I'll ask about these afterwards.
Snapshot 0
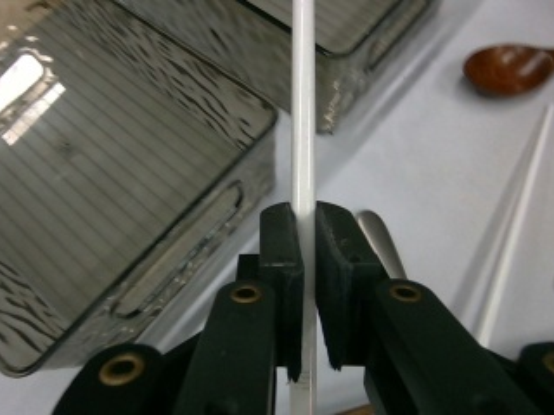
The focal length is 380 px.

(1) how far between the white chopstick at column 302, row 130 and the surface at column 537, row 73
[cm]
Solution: 24.0
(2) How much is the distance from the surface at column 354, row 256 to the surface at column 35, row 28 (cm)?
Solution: 33.2
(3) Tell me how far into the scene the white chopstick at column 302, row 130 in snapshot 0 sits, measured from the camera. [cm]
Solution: 9.5
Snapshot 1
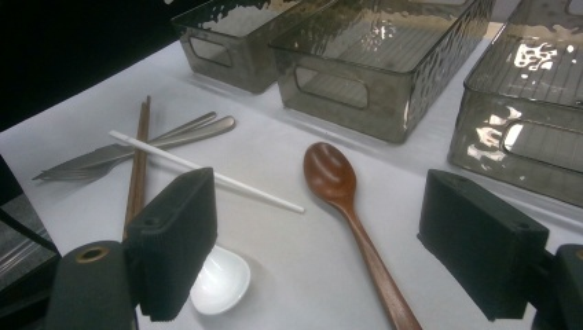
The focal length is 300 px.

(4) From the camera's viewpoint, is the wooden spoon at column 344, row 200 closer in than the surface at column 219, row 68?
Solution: Yes.
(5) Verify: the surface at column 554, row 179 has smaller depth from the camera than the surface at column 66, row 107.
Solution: Yes.
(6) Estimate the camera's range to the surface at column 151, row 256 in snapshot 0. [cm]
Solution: 15.5
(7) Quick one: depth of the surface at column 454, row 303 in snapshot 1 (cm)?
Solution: 18.3
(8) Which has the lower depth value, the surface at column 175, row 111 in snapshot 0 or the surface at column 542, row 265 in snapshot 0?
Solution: surface at column 542, row 265 in snapshot 0
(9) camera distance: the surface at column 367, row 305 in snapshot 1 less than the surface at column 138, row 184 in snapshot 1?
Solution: Yes.
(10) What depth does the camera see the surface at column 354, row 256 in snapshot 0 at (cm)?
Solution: 7.7
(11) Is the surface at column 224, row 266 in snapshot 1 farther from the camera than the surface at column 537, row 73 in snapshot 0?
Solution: No.
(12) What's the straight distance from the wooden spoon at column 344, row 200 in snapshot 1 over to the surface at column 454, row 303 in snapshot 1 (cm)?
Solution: 9.8
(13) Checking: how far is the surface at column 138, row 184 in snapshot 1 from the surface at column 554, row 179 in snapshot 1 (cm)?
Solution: 34.2
